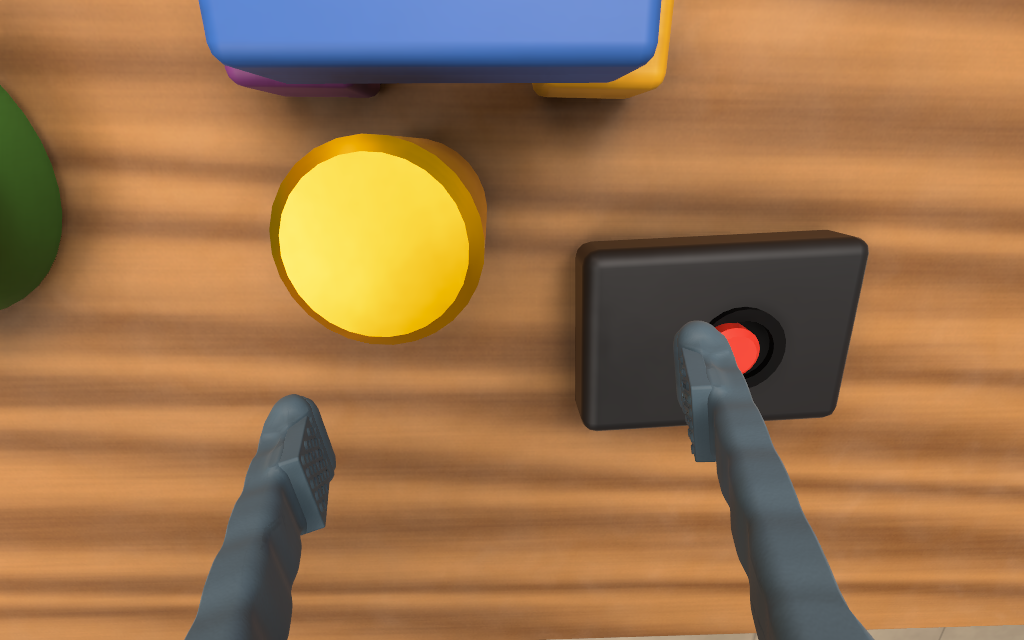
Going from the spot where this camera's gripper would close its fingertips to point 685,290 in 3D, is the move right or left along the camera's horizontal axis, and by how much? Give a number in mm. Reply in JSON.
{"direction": "right", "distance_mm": 88}

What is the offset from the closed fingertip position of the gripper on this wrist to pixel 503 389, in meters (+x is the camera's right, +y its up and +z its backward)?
(0.000, -0.014, -0.111)

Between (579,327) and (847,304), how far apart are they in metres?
0.131

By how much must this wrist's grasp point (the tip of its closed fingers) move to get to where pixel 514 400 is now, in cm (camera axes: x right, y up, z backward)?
(0.6, -2.0, -11.4)

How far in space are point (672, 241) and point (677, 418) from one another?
0.093 m

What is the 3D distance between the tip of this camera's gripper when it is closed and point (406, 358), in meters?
0.116

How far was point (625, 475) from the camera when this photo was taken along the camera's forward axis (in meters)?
0.310

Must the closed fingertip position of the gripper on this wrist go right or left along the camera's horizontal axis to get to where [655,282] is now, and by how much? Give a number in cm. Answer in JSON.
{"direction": "right", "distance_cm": 7.3}

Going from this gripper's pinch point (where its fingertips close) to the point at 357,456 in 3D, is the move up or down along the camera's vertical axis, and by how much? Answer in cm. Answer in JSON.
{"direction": "down", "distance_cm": 5.6}

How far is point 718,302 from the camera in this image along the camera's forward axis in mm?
235

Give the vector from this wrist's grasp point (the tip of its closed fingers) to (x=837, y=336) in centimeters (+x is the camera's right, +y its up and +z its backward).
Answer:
(16.9, 1.9, -6.9)

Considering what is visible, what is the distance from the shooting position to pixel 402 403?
28.6 centimetres

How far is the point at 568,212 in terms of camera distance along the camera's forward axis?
252 mm

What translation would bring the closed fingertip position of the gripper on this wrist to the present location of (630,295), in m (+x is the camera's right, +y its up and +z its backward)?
(0.061, 0.039, -0.058)

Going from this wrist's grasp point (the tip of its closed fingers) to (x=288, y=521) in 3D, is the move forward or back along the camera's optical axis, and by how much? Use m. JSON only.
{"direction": "back", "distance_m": 0.048}

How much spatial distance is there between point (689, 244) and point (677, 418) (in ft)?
0.301

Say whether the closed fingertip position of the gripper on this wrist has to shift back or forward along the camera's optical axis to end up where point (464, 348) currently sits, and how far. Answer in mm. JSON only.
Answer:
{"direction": "forward", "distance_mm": 101}

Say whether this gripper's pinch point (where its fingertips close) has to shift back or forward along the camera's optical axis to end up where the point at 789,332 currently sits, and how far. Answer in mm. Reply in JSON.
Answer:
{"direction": "forward", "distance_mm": 68}

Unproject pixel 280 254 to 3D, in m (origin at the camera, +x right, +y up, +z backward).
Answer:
(-0.074, 0.021, -0.154)

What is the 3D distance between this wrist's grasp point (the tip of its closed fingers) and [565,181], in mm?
126
